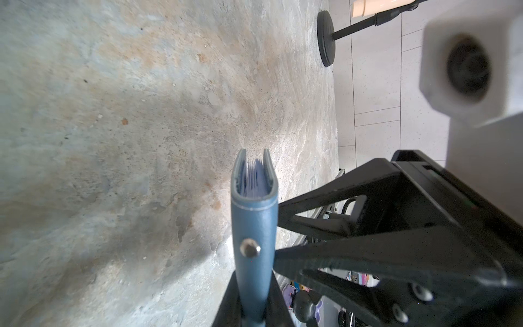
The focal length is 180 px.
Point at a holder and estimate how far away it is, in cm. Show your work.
Position in the image: (253, 221)
Edge pixels: (232, 237), (276, 237)
Span in pixels = 276 - 232 = 44 px
True span ≈ 1.5 cm
Depth = focal length · true span / span in pixels = 180 · 1.5 / 44 = 6.1 cm
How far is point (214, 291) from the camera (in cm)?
17.2
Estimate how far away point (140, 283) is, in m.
0.121
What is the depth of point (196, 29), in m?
0.156
